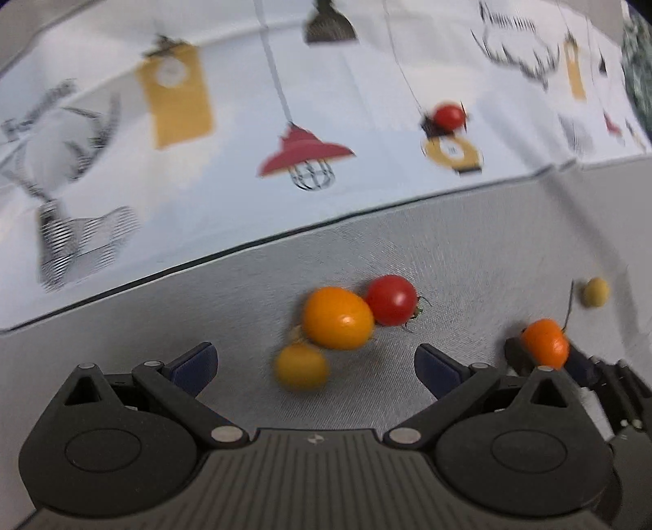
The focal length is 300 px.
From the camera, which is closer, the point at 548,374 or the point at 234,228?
the point at 548,374

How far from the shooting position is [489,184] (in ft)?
0.77

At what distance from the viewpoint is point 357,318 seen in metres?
0.16

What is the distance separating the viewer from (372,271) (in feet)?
0.66

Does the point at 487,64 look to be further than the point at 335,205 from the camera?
Yes

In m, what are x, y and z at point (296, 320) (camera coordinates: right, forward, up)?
(-0.013, 0.187, -0.030)

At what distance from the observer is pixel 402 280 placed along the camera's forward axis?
17.5 centimetres

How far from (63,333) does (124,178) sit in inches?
5.83

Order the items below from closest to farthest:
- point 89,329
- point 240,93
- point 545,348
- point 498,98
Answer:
1. point 545,348
2. point 89,329
3. point 240,93
4. point 498,98

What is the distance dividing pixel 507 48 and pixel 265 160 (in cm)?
38.4

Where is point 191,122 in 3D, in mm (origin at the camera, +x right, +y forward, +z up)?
(-119, 243, 142)

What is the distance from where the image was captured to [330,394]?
16.9cm

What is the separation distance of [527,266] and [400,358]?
0.13 metres

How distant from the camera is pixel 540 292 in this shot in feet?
0.63

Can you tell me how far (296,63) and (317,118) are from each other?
0.234ft

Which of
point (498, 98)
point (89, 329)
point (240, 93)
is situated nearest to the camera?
point (89, 329)

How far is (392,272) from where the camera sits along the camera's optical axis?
0.656 ft

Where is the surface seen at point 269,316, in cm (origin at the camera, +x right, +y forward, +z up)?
(-3.1, 18.8, -2.8)

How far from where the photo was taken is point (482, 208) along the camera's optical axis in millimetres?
223

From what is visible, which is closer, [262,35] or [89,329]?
[89,329]

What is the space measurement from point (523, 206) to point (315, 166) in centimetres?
19.0

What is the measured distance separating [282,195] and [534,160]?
0.26m

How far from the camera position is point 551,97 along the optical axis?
0.935ft
